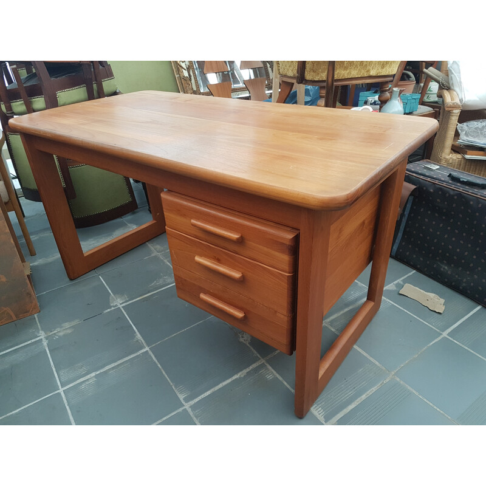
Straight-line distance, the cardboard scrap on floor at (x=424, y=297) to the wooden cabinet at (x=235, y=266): 0.84 metres.
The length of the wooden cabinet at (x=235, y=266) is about 0.48 metres.
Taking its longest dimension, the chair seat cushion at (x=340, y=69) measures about 0.52 metres.
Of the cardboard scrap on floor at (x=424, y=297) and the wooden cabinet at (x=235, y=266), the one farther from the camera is the cardboard scrap on floor.
